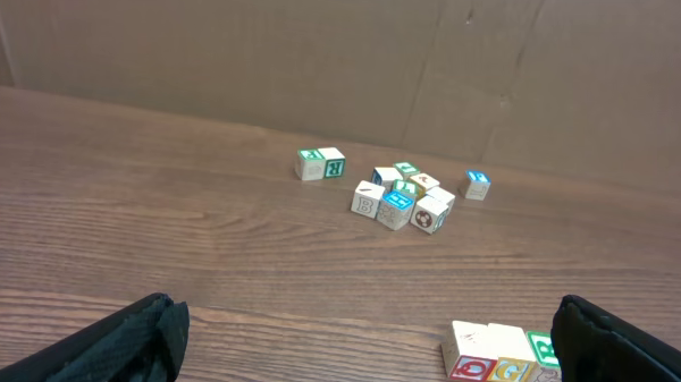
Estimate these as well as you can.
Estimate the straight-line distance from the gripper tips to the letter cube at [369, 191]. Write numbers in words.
Thirteen inches.

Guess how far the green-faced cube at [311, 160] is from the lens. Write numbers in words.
Nineteen inches.

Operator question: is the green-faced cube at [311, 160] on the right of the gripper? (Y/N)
N.

